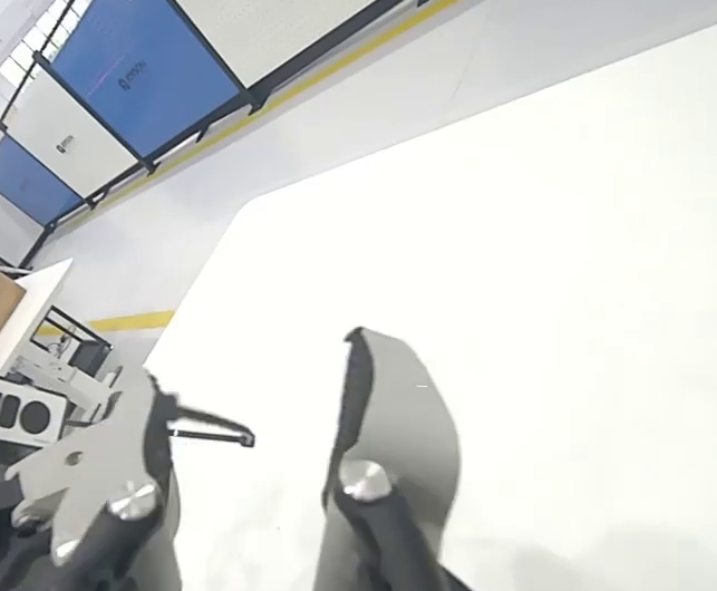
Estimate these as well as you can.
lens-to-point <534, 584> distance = 0.22 meters.
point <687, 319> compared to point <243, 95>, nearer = Point <687, 319>.
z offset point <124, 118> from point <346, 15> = 0.93 meters.
